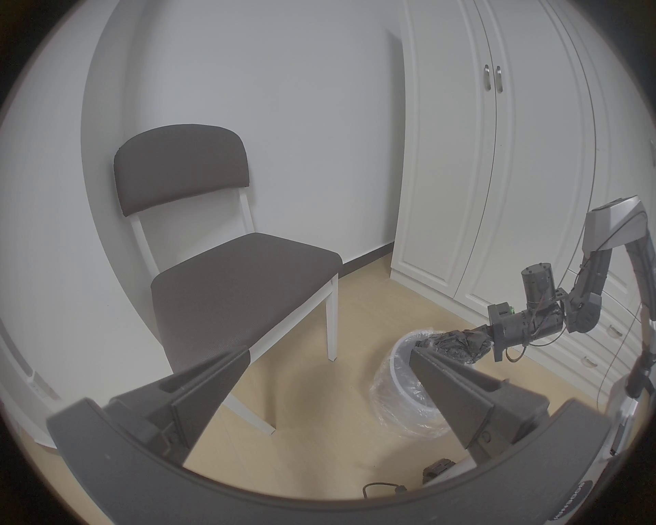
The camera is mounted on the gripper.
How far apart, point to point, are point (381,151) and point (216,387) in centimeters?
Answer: 116.3 centimeters
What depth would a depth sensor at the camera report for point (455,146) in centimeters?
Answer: 52.7 centimeters
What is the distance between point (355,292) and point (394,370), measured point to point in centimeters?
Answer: 63.1 centimeters
